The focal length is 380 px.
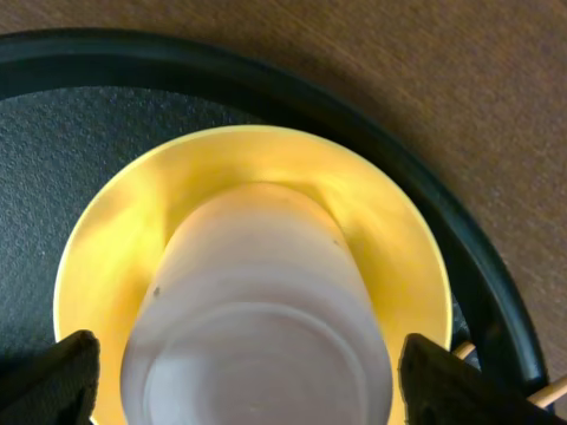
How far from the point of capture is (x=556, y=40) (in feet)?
0.534

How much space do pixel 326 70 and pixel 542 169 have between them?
0.327 ft

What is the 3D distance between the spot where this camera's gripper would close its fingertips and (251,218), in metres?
0.036

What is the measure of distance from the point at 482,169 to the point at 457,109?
0.090ft

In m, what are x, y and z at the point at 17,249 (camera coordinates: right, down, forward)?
(-0.117, 0.016, 0.157)

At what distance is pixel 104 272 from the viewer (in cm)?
12.2

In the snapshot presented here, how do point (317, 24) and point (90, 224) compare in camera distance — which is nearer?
point (90, 224)

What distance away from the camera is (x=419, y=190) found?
146mm

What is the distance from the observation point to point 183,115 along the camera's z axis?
15.3 cm

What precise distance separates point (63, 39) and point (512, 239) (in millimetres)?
199

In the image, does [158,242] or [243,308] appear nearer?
[243,308]

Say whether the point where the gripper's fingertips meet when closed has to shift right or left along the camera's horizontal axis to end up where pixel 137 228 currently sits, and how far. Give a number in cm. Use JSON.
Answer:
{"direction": "left", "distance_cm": 4.0}

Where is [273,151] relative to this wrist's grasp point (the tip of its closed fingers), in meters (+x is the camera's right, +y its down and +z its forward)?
(0.006, -0.054, 0.026)

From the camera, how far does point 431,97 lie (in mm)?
163

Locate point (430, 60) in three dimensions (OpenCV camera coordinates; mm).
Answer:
(59, -62, 160)

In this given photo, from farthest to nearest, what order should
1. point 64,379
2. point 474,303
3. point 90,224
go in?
point 474,303, point 90,224, point 64,379

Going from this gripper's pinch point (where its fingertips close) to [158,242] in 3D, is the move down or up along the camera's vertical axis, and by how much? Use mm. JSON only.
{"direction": "up", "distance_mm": 24}

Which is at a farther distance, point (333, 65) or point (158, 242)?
point (333, 65)

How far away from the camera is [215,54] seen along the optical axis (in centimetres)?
13.6

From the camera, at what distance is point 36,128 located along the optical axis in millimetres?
150

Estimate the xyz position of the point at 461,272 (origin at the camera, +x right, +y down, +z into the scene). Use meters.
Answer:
(0.070, 0.024, 0.159)

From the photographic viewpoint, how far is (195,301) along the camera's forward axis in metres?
0.083

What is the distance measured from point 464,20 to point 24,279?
0.215 m

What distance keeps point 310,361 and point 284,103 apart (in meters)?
0.095

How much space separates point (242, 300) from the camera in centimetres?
8.2

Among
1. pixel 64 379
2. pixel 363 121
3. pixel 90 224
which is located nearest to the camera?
pixel 64 379

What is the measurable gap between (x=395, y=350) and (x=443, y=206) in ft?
0.182
